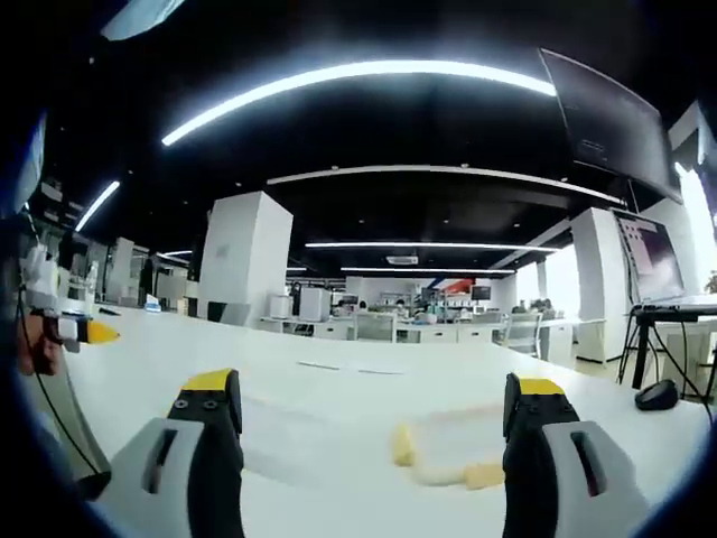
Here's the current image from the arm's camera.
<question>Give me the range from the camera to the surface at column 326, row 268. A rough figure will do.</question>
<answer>533 centimetres</answer>
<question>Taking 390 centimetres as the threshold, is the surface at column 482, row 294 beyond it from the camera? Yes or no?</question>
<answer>yes</answer>
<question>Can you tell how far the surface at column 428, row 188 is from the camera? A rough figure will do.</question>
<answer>318 centimetres</answer>
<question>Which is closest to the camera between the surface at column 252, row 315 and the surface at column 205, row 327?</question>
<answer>the surface at column 205, row 327</answer>
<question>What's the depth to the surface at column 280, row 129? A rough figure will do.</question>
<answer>216 centimetres</answer>
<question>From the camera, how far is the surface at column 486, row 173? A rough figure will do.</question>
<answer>254 centimetres</answer>
